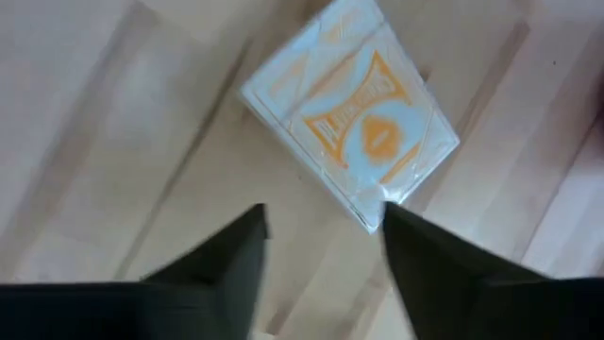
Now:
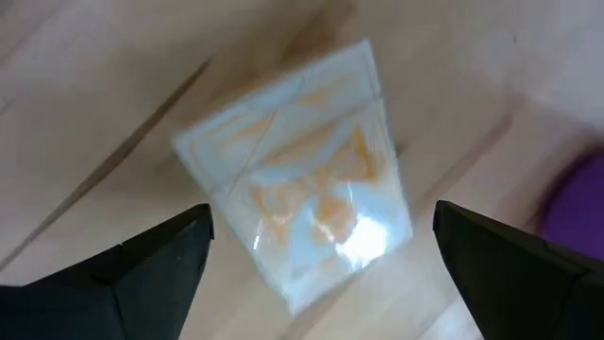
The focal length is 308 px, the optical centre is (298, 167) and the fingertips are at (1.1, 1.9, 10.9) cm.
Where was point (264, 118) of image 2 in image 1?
[300, 57]
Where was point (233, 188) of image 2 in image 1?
[292, 121]
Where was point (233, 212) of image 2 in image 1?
[297, 143]
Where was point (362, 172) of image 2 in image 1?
[392, 89]
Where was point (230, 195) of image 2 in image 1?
[291, 128]
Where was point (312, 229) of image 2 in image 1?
[365, 148]
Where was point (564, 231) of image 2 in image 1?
out of view
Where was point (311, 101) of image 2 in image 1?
[332, 36]
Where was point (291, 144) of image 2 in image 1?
[326, 77]
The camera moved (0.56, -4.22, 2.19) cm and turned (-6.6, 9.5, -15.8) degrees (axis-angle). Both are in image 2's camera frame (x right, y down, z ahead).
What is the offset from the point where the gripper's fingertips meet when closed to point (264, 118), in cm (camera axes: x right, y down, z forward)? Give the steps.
Same point in image 1: (300, 57)
Lens distortion: small
Without the rotation = (300, 57) rotated by (6.6, -9.5, 15.8) degrees = (285, 13)
Shift in y = 13 - 118 = -105 px
Pixels from centre = 13 - 167 = -154 px
Depth = (focal length * move down - pixels from centre * move ahead) / shift = (308 * (-4.22) - (-154) * 2.19) / (-105) = (-1299.76 - (-337.26)) / (-105) = -962.5 / (-105) = 9.2 cm
Right of the camera = (x - centre x) * depth / focal length = (264 - 298) * 9.2 / 308 = -1.0 cm
Down from the camera = (y - centre y) * depth / focal length = (118 - 167) * 9.2 / 308 = -1.5 cm
From the fingertips = (right, down, depth) - fingertips = (-1.0, -1.5, 9.2) - (1.1, 1.9, 10.9) = (-2.1, -3.4, -1.7) cm
Is that point where the fingertips would close? no
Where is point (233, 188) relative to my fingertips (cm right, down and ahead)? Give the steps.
Same point in image 1: (292, 121)
Lens distortion: small
Without the rotation = (292, 121) rotated by (6.6, -9.5, 15.8) degrees = (258, 76)
Shift in y = 76 - 188 = -112 px
Pixels from centre = 76 - 167 = -91 px
Depth = (focal length * move down - pixels from centre * move ahead) / shift = (308 * (-4.22) - (-91) * 2.19) / (-112) = (-1299.76 - (-199.29)) / (-112) = -1100.47 / (-112) = 9.8 cm
Right of the camera = (x - centre x) * depth / focal length = (233 - 298) * 9.8 / 308 = -2.1 cm
Down from the camera = (y - centre y) * depth / focal length = (188 - 167) * 9.8 / 308 = 0.7 cm
From the fingertips = (right, down, depth) - fingertips = (-2.1, 0.7, 9.8) - (1.1, 1.9, 10.9) = (-3.2, -1.2, -1.1) cm
Is that point where the fingertips would close? maybe
